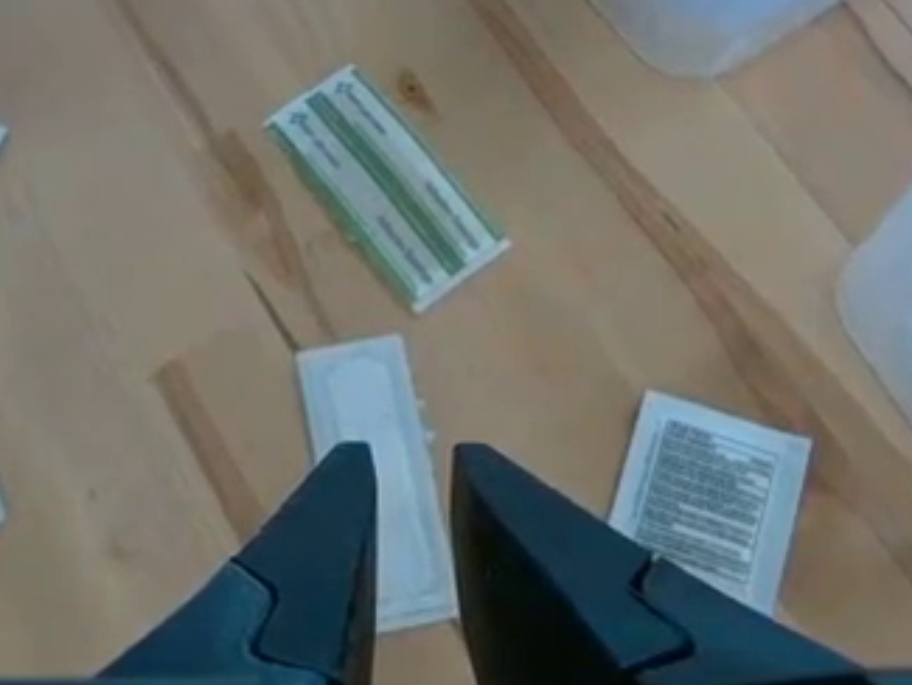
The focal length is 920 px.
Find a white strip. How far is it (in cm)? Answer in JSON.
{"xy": [357, 371], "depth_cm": 29.4}
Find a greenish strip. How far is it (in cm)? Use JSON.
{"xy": [388, 178], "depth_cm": 31.1}
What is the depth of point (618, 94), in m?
0.317
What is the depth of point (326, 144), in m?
0.317
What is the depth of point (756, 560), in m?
0.269
